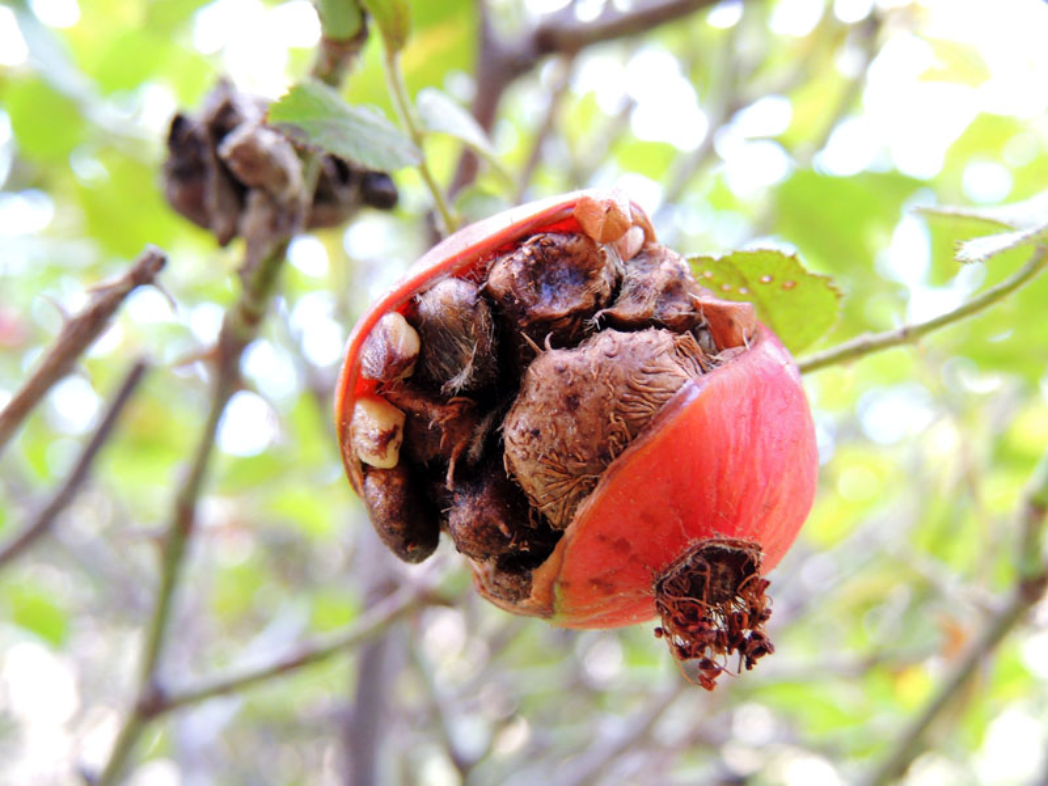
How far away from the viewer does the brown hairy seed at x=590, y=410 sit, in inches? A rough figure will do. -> 2 inches
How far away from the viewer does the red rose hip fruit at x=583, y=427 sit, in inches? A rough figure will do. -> 2 inches
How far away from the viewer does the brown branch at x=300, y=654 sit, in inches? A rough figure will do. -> 4 inches
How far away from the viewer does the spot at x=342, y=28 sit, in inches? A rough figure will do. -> 3 inches
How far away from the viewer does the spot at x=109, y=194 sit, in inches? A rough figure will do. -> 5 inches
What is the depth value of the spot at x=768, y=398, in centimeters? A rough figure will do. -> 6 centimeters
